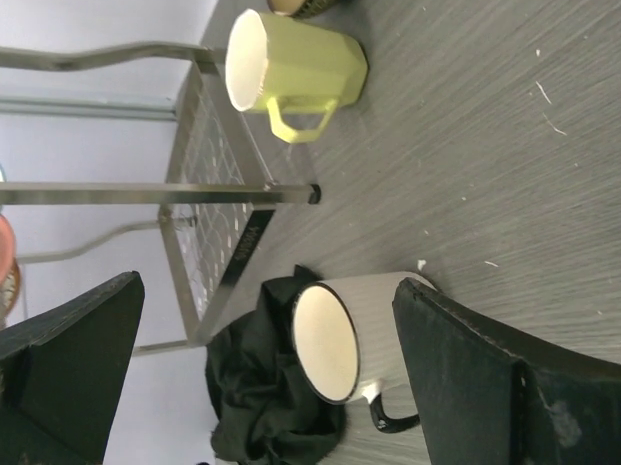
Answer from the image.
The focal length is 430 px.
[request] Which is closer, the black cloth at 281,427 or the mug at 296,65, to the gripper fingertips?
[reply] the mug
